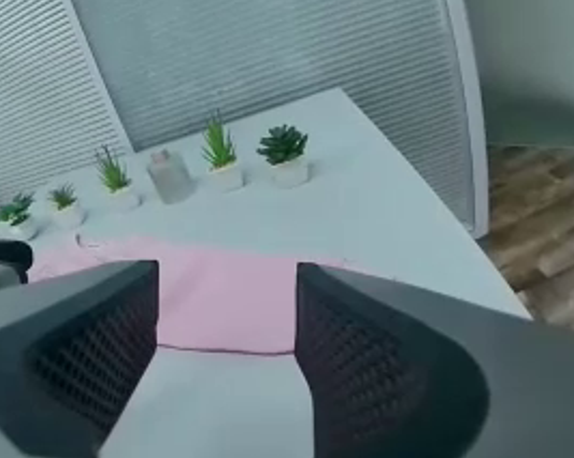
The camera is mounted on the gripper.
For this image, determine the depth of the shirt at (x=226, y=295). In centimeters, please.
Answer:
34.8 centimeters
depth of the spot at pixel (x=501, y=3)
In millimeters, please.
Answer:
1027 millimeters
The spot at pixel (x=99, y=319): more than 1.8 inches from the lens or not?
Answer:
Yes
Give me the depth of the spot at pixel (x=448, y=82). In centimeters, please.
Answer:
91.5 centimeters
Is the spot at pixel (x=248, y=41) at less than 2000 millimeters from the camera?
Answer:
Yes
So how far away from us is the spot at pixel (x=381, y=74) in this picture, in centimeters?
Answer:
88.6 centimeters
